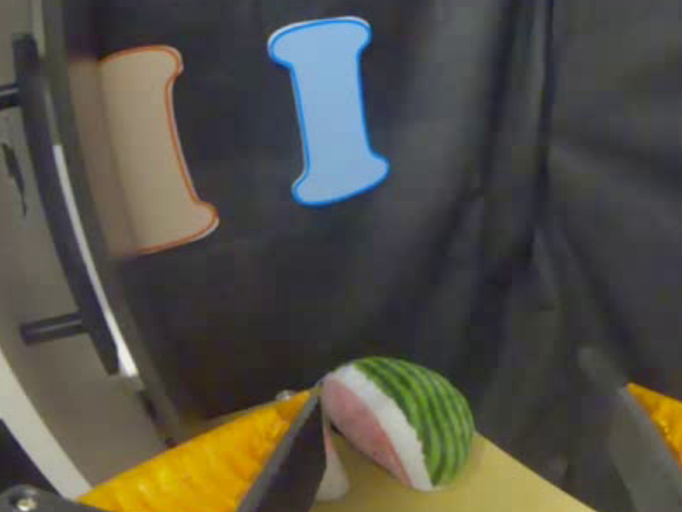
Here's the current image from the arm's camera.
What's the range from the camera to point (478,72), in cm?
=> 76.2 centimetres
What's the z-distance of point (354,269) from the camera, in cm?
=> 85.5 centimetres
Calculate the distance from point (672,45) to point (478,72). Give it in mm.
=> 295 millimetres
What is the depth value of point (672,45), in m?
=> 0.561 metres
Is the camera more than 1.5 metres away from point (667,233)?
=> Nope
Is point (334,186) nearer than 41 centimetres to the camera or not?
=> Nope
